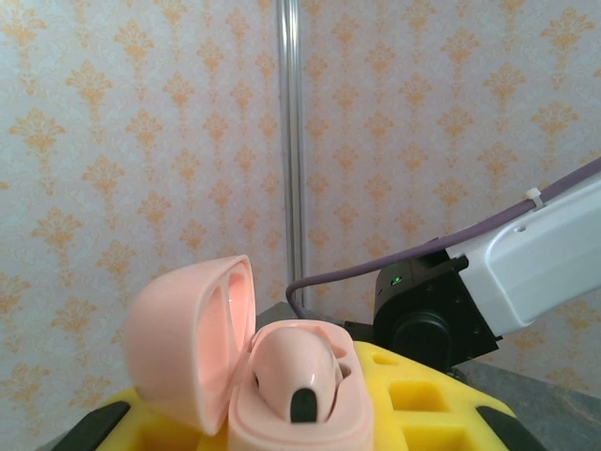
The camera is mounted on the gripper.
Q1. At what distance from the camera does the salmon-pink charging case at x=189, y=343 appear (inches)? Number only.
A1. 2.0

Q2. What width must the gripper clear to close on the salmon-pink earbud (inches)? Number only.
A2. 0.6

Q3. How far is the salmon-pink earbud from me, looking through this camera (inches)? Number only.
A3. 2.4

